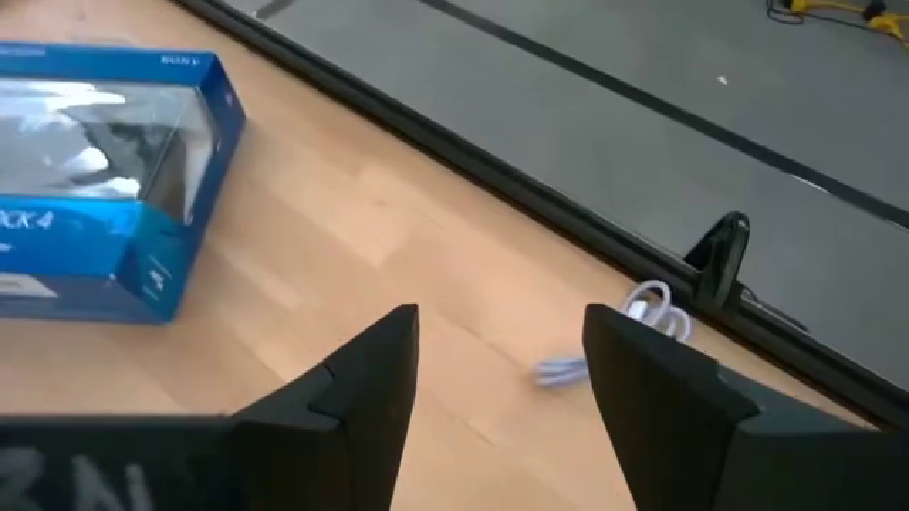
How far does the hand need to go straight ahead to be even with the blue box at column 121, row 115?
227 mm
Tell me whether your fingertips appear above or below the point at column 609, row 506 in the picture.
above
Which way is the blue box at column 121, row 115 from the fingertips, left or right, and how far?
238 mm left
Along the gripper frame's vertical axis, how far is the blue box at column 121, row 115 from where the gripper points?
37 mm up
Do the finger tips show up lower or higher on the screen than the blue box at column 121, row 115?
lower
